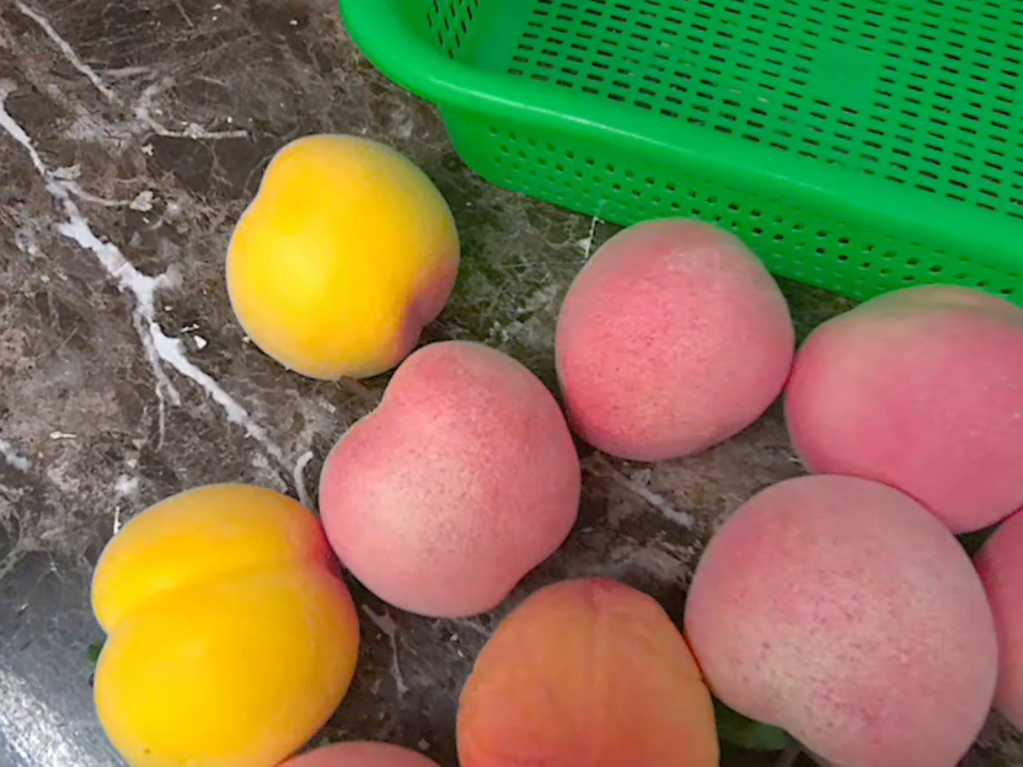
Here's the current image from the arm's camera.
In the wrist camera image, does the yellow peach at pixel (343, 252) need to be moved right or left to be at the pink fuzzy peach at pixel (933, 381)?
right
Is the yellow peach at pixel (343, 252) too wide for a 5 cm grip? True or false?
true
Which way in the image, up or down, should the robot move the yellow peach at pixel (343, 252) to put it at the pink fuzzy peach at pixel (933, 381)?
down
